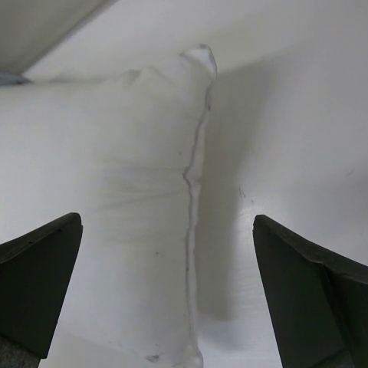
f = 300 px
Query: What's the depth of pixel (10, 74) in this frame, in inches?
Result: Looks like 22.3 inches.
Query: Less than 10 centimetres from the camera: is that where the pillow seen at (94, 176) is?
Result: Nope.
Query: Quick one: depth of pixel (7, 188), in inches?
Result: Maybe 12.3 inches.
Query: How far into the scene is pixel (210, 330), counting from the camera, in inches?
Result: It's roughly 14.9 inches from the lens.
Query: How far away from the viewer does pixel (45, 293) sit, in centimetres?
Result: 10.9 centimetres, roughly.
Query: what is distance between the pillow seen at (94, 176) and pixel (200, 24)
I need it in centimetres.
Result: Approximately 26.6 centimetres.
